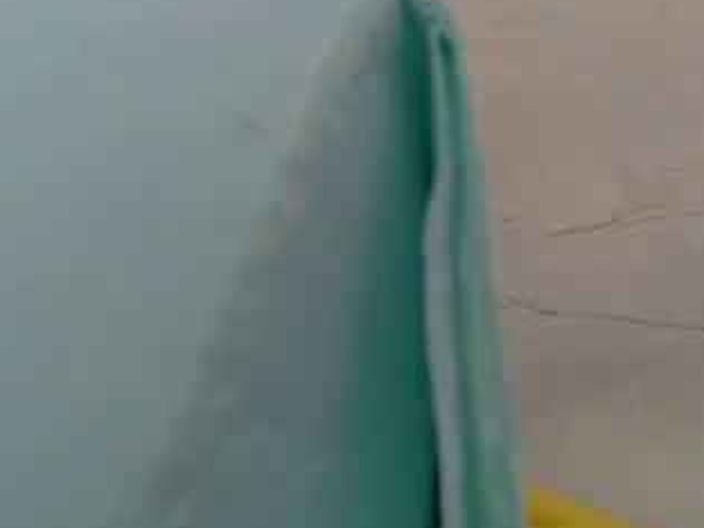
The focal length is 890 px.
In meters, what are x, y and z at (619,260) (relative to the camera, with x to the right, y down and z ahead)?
(0.055, -0.001, 0.178)

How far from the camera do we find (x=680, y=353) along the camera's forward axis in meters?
0.17

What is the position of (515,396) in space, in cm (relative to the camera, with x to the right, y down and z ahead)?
(3.3, 2.6, 18.0)

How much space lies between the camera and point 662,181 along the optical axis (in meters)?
0.18

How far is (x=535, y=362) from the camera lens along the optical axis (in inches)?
7.08

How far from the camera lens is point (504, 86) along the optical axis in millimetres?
190

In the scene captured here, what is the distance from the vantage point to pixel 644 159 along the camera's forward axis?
17.9 centimetres

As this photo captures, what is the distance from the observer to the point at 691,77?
0.18m

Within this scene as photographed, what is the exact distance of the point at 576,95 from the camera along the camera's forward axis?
0.607 ft

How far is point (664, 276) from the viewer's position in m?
0.17

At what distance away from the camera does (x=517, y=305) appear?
18.2 cm

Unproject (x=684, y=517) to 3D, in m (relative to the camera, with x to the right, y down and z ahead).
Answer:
(0.063, 0.048, 0.168)
